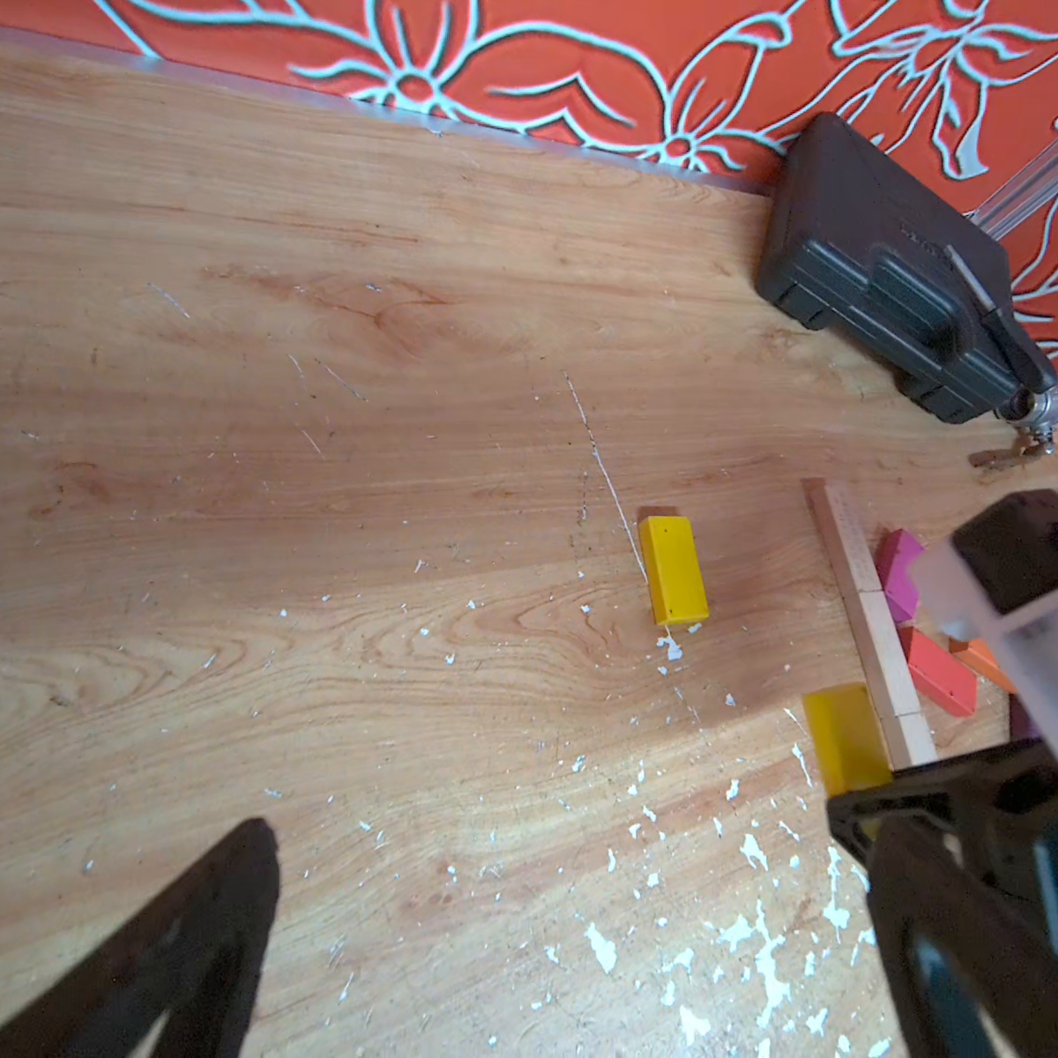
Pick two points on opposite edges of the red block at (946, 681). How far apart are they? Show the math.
True size ≈ 6.6 cm
Edges: (903, 649), (977, 704)
Size in the image = √((977 - 903)² + (704 - 649)²) = 92 px
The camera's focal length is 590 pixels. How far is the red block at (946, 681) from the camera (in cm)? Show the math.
Depth = focal length · true size / size in the image = 590 · 6.6 / 92 = 42.3 cm
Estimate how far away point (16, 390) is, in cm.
26.0
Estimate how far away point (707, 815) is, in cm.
31.6
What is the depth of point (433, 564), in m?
0.31
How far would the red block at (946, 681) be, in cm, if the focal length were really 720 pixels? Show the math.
Depth = focal length · true size / size in the image = 720 · 6.6 / 92 = 51.7 cm
